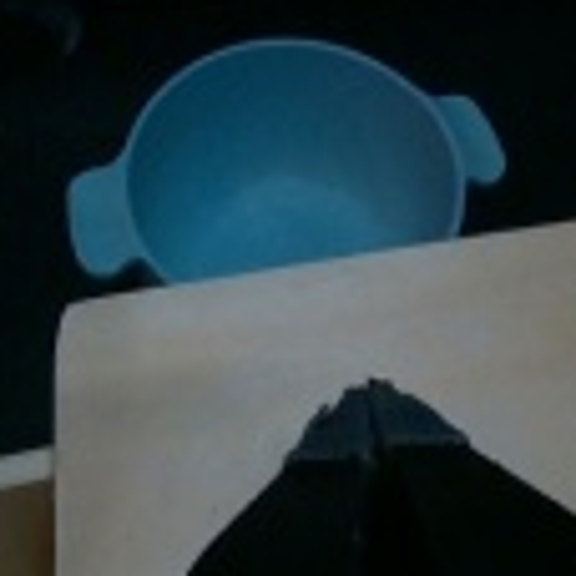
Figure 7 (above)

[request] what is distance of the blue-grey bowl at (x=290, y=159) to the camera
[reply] 35.5 cm
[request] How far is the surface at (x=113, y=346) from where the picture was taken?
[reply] 15.8 cm
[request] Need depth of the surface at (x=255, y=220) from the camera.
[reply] 34.6 cm
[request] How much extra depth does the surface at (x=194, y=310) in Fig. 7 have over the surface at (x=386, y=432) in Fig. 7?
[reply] 4.4 cm
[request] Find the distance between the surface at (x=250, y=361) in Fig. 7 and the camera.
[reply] 15.7 cm
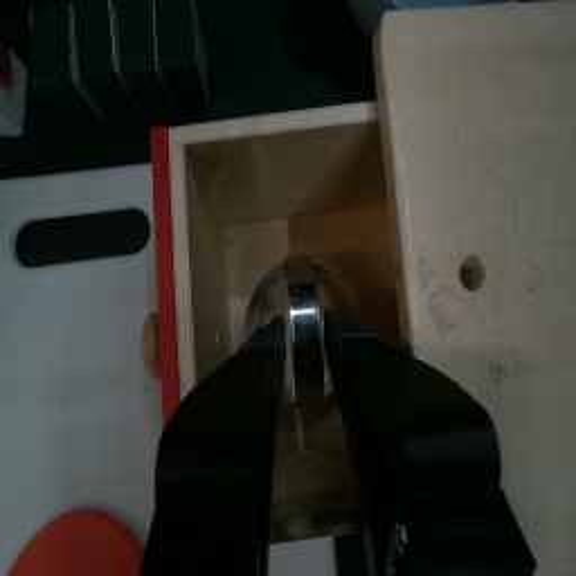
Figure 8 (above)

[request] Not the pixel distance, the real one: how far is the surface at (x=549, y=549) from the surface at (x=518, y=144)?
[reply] 9.7 cm
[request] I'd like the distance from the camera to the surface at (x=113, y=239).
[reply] 21.5 cm
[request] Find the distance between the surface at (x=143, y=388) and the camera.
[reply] 20.6 cm
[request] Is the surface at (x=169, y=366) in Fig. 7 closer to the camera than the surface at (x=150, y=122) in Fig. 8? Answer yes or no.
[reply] yes
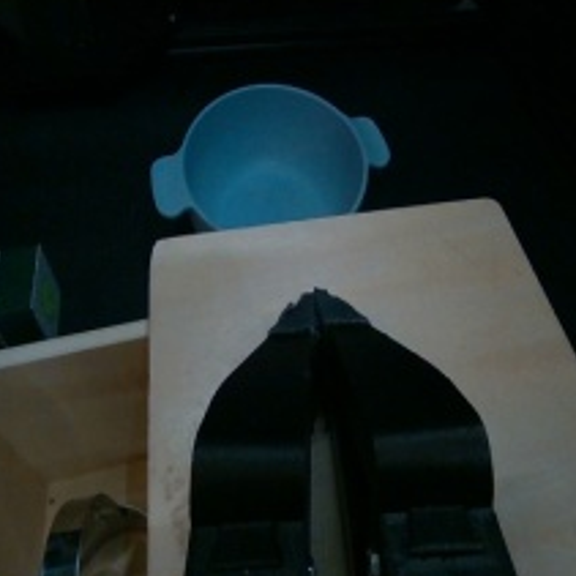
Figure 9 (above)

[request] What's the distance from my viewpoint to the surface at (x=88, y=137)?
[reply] 35.8 cm
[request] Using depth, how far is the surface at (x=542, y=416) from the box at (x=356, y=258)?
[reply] 7.4 cm
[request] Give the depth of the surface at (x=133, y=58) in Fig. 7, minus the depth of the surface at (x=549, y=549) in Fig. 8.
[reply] 30.7 cm
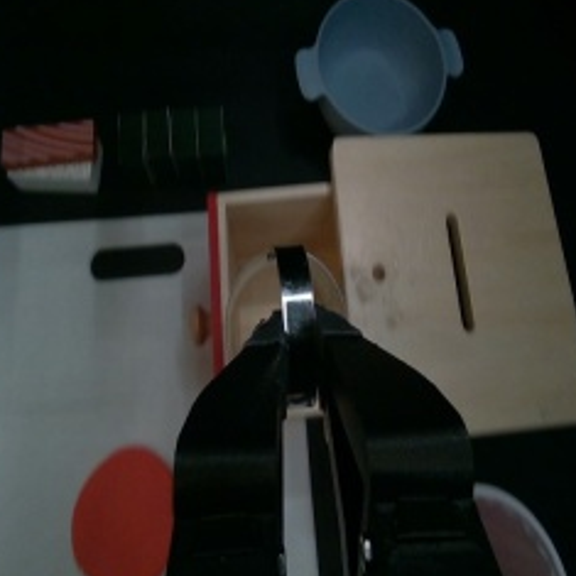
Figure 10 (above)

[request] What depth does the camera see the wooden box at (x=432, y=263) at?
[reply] 24.4 cm
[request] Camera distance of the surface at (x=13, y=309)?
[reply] 31.7 cm
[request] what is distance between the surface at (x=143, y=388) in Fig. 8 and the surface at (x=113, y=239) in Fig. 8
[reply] 7.1 cm
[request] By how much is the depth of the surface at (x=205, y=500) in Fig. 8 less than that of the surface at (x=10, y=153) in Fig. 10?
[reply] 24.5 cm
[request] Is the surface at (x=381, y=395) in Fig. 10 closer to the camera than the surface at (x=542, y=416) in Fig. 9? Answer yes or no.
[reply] yes
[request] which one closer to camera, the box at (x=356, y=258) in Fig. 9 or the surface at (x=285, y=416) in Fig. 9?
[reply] the surface at (x=285, y=416) in Fig. 9
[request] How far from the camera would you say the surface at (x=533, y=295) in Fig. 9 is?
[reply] 16.2 cm
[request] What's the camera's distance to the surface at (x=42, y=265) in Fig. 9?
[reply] 24.8 cm
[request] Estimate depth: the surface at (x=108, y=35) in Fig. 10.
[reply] 38.7 cm
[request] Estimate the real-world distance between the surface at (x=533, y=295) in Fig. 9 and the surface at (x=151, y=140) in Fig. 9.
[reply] 30.6 cm
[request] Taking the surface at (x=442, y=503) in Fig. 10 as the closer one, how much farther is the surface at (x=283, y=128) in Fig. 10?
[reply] 30.7 cm
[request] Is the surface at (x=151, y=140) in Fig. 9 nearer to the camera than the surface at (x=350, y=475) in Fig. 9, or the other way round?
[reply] the surface at (x=350, y=475) in Fig. 9
